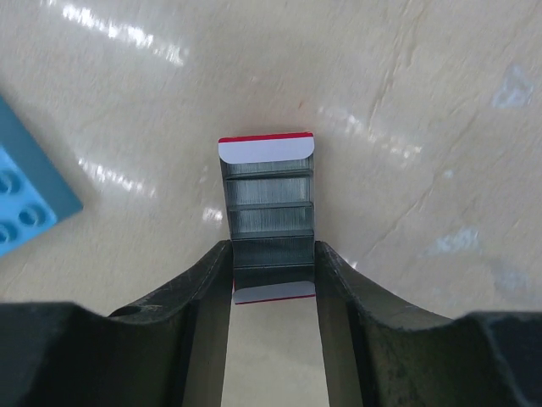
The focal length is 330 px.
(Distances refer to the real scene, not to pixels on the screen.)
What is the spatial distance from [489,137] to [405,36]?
0.058 m

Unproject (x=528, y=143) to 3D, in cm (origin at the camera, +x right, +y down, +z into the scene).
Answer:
(11.1, -2.9, 14.6)

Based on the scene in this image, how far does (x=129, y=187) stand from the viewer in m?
0.154

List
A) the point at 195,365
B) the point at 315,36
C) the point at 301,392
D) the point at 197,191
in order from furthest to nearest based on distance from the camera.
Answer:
the point at 301,392
the point at 197,191
the point at 315,36
the point at 195,365

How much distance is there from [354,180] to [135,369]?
0.400ft

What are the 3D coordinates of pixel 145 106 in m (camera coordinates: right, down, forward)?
(-0.057, -0.044, 0.143)

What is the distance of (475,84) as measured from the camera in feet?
0.455

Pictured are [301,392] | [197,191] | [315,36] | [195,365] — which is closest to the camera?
[195,365]

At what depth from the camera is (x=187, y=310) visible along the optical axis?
0.243 feet

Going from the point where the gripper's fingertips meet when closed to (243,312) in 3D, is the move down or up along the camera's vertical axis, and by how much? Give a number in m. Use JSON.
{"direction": "down", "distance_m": 0.036}

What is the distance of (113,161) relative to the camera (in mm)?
151

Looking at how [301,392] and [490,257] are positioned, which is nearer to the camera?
[490,257]

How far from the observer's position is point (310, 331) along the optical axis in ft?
0.581

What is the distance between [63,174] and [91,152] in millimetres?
18

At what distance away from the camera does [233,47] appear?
0.446 feet

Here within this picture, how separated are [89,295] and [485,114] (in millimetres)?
209

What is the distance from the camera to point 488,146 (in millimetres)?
146

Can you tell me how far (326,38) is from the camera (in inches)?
5.29

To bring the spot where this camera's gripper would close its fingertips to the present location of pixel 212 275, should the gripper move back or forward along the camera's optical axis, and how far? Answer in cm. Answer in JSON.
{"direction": "back", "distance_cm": 4.8}

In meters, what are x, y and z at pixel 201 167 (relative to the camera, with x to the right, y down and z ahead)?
(-0.035, -0.019, 0.151)

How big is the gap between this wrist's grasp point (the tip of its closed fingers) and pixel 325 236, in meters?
0.027

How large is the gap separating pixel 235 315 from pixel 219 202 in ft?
0.204

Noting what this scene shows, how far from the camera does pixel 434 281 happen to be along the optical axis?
16.7cm

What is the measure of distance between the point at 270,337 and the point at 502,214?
130 mm

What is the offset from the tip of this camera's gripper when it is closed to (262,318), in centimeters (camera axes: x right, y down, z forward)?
(-0.7, 4.0, 2.6)

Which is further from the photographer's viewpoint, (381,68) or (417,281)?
(417,281)

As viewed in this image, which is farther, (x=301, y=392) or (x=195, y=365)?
(x=301, y=392)
